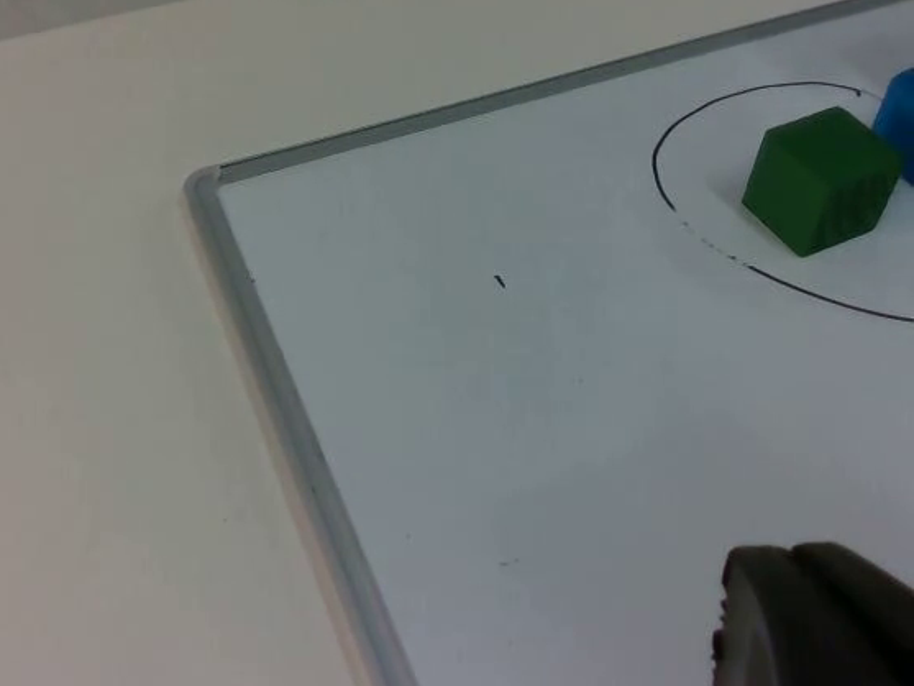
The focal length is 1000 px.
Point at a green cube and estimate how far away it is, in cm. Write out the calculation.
Pixel: (826, 181)
Opposite edges: (763, 137), (876, 224)
Apparent size = sqrt((876 - 763)^2 + (224 - 137)^2) = 143 px
Physical size: about 7.8 cm
Distance from the camera = focal length * physical size / apparent size = 1000 * 7.8 / 143 = 54.5 cm
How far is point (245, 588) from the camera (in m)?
0.41
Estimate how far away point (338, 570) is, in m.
0.41
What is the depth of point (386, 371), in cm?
48.6
